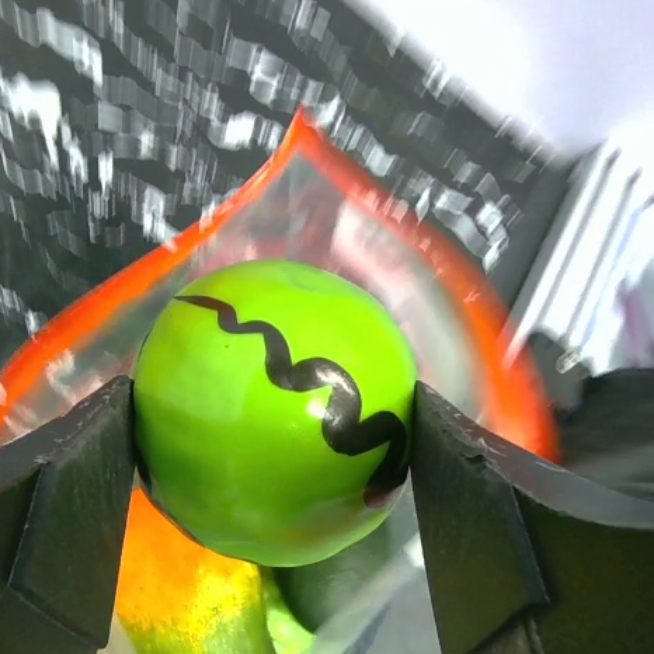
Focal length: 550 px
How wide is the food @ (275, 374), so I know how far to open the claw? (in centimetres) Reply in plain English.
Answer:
In reality, the food @ (275, 374) is 6.7 centimetres wide.
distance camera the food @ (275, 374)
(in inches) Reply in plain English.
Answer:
The depth of the food @ (275, 374) is 4.8 inches.
